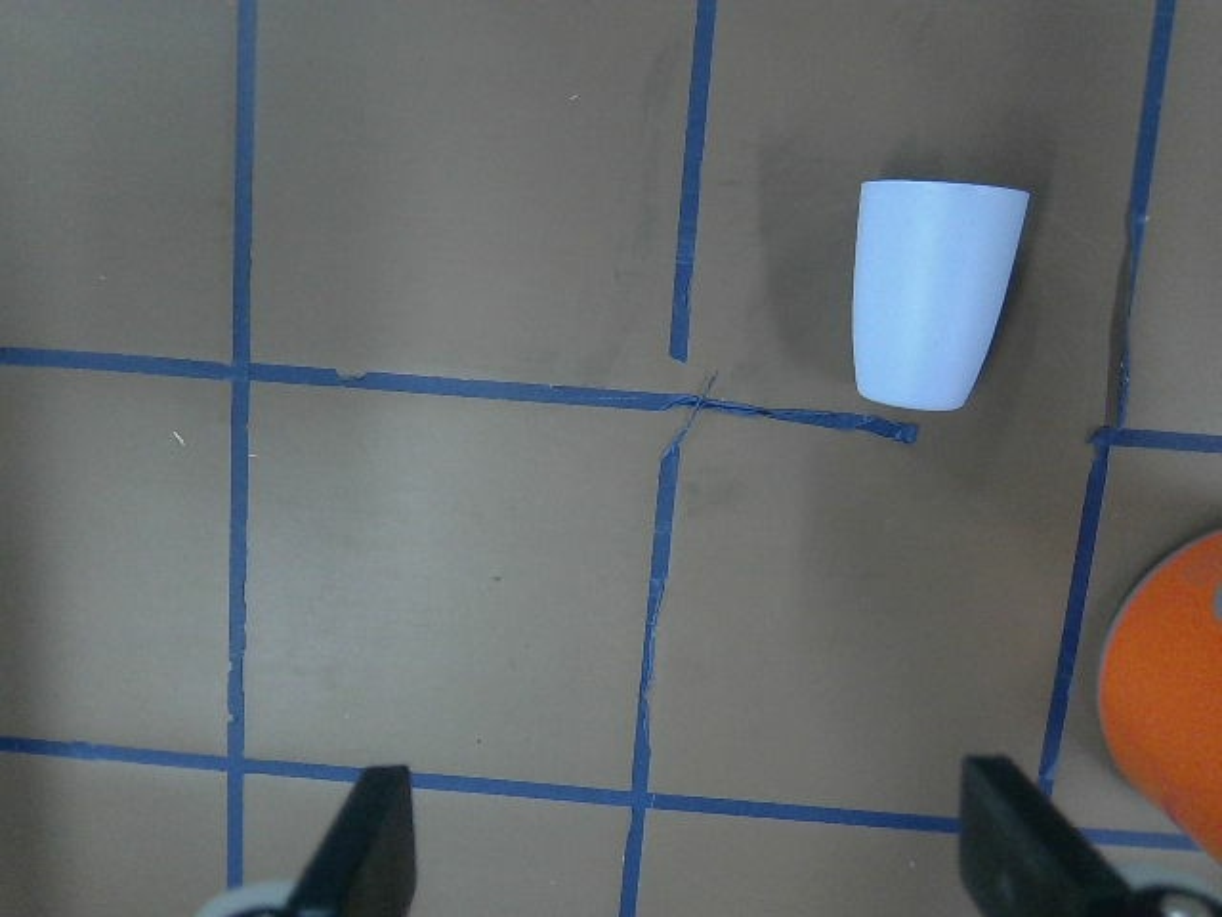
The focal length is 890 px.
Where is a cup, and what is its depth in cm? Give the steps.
Position in the image: (936, 239)
Opposite edges: (926, 410), (945, 181)
Apparent size = √((945 - 926)² + (410 - 181)²) = 230 px
True size ≈ 10.8 cm
Distance = focal length × true size / apparent size = 890 × 10.8 / 230 = 41.8 cm
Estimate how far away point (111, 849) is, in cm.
54.6
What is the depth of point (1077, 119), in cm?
46.6
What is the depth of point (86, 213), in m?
0.488
